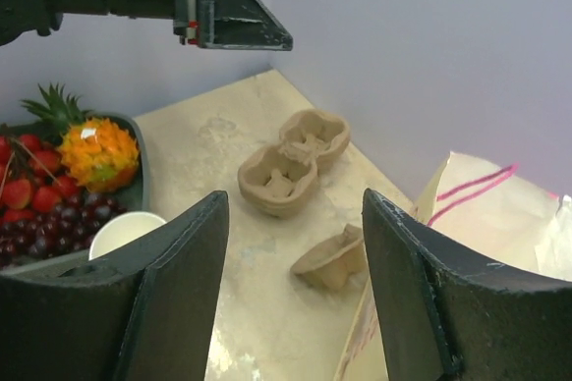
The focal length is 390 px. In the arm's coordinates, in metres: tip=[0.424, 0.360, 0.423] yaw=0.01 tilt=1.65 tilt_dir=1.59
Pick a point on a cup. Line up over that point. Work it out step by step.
Cup: at (128, 226)
Going straight down, the gripper lands: below the image
Offset right in the image ≈ -0.154 m
Offset up in the image ≈ 0.141 m
Image right, in the arm's axes = (cos(yaw), sin(yaw)) = (cos(0.01), sin(0.01)) = (1.000, 0.010)
Image up, in the arm's axes = (-sin(yaw), cos(yaw)) = (-0.010, 1.000)
Move = offset right × image right + offset up × image up = -0.154 × (1.000, 0.010) + 0.141 × (-0.010, 1.000) = (-0.155, 0.139) m
Target = tip + move = (0.424, 0.360) + (-0.155, 0.139) = (0.269, 0.499) m
Length of the move = √((-0.155)² + 0.139²) = 0.208 m
Lined up before moving (within 0.02 m)? 0.208 ≥ 0.02, so no
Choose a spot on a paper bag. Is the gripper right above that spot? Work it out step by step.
Paper bag: at (462, 191)
Going straight down, the gripper lands: below the image
Offset right in the image ≈ 0.154 m
Offset up in the image ≈ 0.111 m
Image right, in the arm's axes = (cos(yaw), sin(yaw)) = (cos(0.01), sin(0.01)) = (1.000, 0.010)
Image up, in the arm's axes = (-sin(yaw), cos(yaw)) = (-0.010, 1.000)
Move = offset right × image right + offset up × image up = 0.154 × (1.000, 0.010) + 0.111 × (-0.010, 1.000) = (0.153, 0.113) m
Target = tip + move = (0.424, 0.360) + (0.153, 0.113) = (0.577, 0.473) m
Length of the move = √(0.153² + 0.113²) = 0.190 m
Lined up (within 0.02 m)? 0.190 ≥ 0.02, so no
